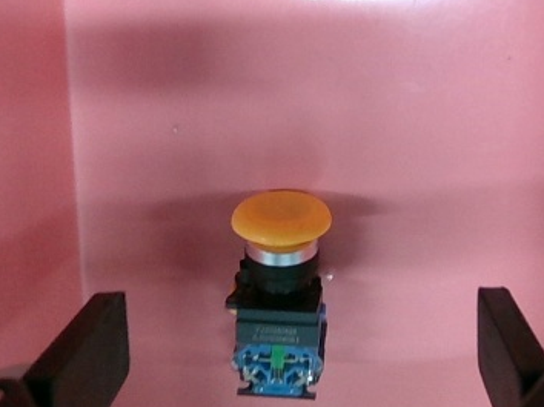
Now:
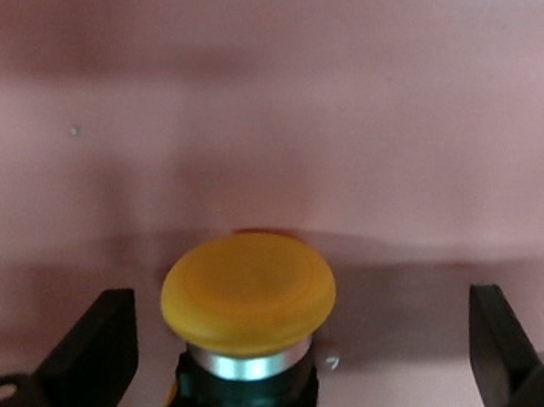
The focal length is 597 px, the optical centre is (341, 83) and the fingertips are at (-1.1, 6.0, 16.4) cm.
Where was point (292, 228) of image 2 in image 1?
[306, 188]
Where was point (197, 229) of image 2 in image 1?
[248, 190]
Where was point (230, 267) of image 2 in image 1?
[270, 208]
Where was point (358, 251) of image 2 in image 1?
[346, 202]
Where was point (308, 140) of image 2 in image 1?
[316, 134]
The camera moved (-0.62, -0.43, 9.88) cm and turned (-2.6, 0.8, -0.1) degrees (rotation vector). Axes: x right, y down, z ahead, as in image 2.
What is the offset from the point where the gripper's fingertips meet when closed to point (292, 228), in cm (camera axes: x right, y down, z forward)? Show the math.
Match in image 1: (306, 188)
Lens distortion: small
Corrected for the turn = (306, 188) rotated by (2.6, -0.8, 0.1) degrees = (298, 160)
Shift in y = 160 - 228 = -68 px
Pixels from centre = 160 - 83 = 77 px
Depth = (focal length × move down - pixels from centre × move ahead) / shift = (597 × (-0.43) - 77 × 9.88) / (-68) = (-256.71 - 760.76) / (-68) = -1017.47 / (-68) = 15.0 cm
Right of the camera = (x - centre x) × depth / focal length = (292 - 341) × 15.0 / 597 = -1.2 cm
Down from the camera = (y - centre y) × depth / focal length = (228 - 83) × 15.0 / 597 = 3.6 cm
Offset = (right, down, depth) - fingertips = (-1.2, 3.6, 15.0) - (-1.1, 6.0, 16.4) = (-0.1, -2.4, -1.4) cm
Would closing now pinch that exact spot? no
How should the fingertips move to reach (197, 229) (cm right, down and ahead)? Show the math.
Match in image 1: (248, 190)
Lens distortion: small
Corrected for the turn = (248, 190) rotated by (2.6, -0.8, 0.1) degrees = (240, 162)
Shift in y = 162 - 229 = -67 px
Pixels from centre = 162 - 83 = 79 px
Depth = (focal length × move down - pixels from centre × move ahead) / shift = (597 × (-0.43) - 79 × 9.88) / (-67) = (-256.71 - 780.52) / (-67) = -1037.23 / (-67) = 15.5 cm
Right of the camera = (x - centre x) × depth / focal length = (197 - 341) × 15.5 / 597 = -3.7 cm
Down from the camera = (y - centre y) × depth / focal length = (229 - 83) × 15.5 / 597 = 3.8 cm
Offset = (right, down, depth) - fingertips = (-3.7, 3.8, 15.5) - (-1.1, 6.0, 16.4) = (-2.6, -2.2, -0.9) cm
Would closing now pinch that exact spot? no
